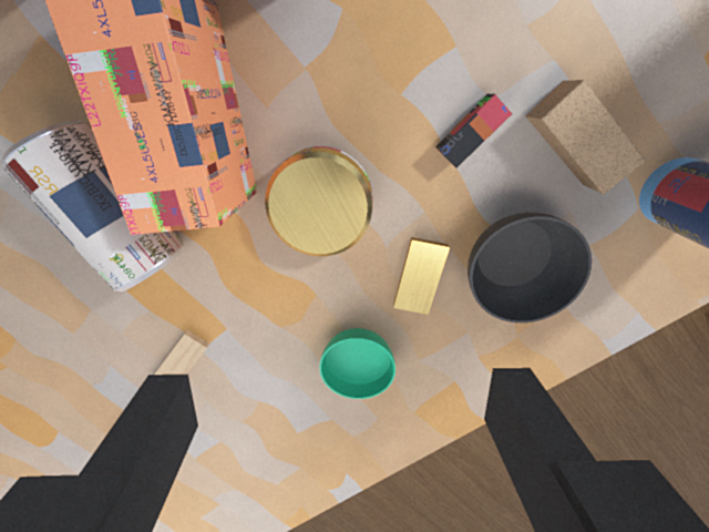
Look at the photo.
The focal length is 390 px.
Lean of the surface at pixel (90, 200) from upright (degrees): 55
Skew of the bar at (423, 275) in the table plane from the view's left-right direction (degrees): 79
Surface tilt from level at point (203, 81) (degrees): 90
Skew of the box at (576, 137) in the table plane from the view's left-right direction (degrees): 43
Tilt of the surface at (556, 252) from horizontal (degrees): 52
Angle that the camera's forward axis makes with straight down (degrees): 25
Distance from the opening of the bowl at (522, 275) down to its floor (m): 0.04
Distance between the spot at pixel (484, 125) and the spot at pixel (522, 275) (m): 0.14
